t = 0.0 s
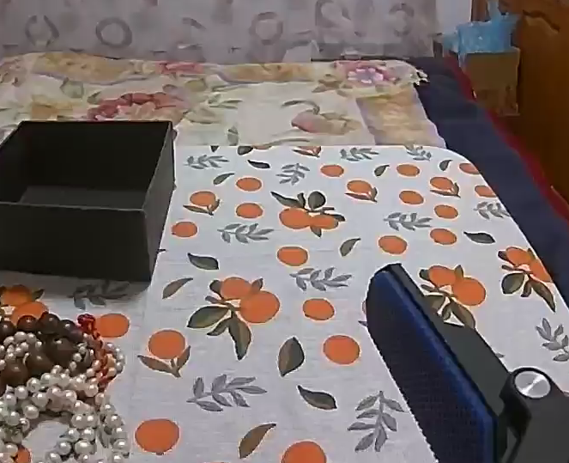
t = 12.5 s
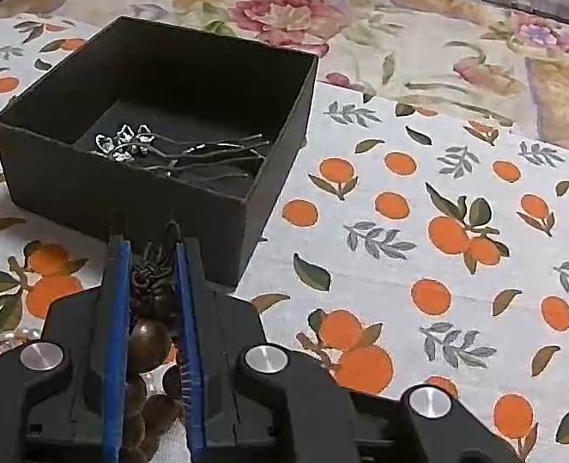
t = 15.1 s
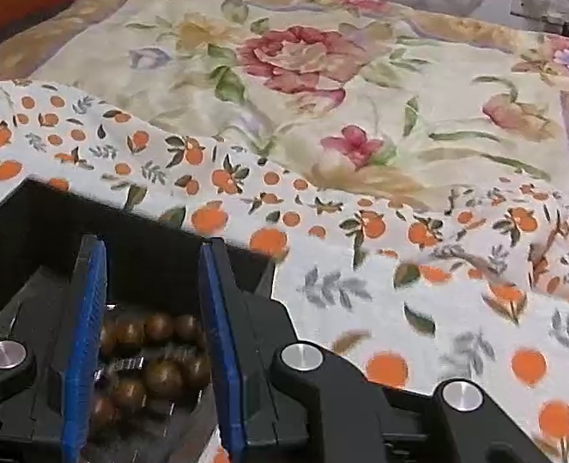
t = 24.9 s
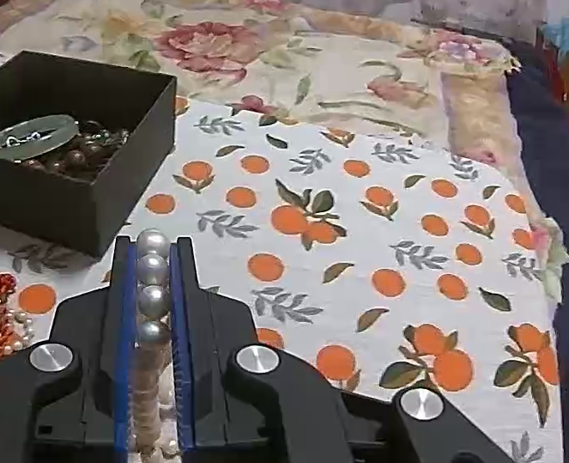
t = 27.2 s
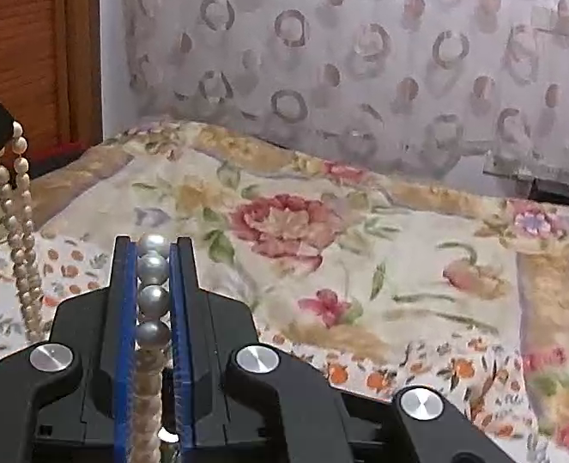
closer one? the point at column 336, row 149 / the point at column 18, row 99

point at column 18, row 99

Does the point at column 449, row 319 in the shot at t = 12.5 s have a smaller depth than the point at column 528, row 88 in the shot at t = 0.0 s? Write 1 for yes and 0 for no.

1

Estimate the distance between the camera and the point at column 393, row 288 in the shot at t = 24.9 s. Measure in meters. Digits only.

0.31

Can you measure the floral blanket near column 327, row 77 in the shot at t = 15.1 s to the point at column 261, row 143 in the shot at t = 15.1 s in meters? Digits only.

0.25

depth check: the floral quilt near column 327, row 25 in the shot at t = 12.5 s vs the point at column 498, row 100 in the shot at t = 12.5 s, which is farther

floral quilt near column 327, row 25 in the shot at t = 12.5 s

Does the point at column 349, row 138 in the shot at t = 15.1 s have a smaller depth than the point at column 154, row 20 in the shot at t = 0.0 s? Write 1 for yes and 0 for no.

1

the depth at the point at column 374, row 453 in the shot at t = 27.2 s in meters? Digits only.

0.08

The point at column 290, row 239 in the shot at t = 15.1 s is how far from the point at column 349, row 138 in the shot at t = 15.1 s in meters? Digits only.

0.56

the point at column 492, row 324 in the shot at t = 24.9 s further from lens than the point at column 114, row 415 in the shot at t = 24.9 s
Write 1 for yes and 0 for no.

1

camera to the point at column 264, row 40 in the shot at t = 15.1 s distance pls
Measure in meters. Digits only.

1.07

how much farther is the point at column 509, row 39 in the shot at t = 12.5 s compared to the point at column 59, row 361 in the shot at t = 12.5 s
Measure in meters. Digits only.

1.05

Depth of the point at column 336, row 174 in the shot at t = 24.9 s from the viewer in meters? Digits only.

0.38

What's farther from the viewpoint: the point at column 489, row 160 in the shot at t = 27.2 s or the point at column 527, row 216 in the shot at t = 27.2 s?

point at column 489, row 160 in the shot at t = 27.2 s

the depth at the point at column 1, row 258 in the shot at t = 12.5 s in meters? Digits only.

0.23

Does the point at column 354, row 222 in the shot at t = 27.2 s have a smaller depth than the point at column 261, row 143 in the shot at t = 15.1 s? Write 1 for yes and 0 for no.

0

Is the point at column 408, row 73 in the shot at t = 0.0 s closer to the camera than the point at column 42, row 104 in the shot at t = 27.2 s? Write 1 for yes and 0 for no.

0

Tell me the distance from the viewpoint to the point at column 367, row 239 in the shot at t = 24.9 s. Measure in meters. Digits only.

0.34

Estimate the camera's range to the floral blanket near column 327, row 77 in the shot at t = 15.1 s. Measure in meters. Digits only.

0.97

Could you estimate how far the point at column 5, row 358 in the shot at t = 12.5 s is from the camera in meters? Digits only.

0.07

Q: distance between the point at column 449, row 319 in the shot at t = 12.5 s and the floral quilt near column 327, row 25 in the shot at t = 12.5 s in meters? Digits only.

0.96

